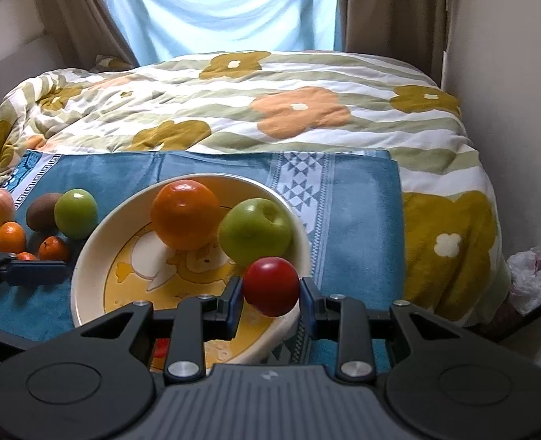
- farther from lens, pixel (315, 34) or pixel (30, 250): Pixel (315, 34)
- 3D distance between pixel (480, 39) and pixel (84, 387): 120.7cm
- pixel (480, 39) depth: 68.6cm
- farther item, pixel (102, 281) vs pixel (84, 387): Pixel (102, 281)
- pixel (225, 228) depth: 22.4cm
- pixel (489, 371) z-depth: 4.6cm
